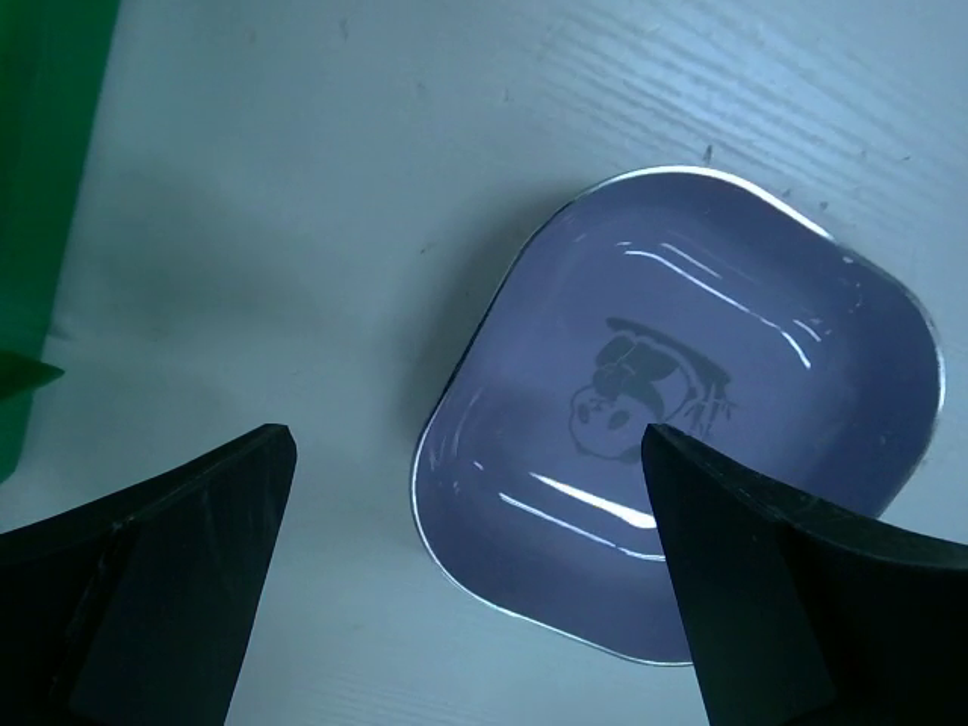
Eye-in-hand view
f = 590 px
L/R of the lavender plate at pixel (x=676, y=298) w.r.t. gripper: right
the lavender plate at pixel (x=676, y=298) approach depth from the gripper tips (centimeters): 6
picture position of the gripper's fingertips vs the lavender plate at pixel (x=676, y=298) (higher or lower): lower
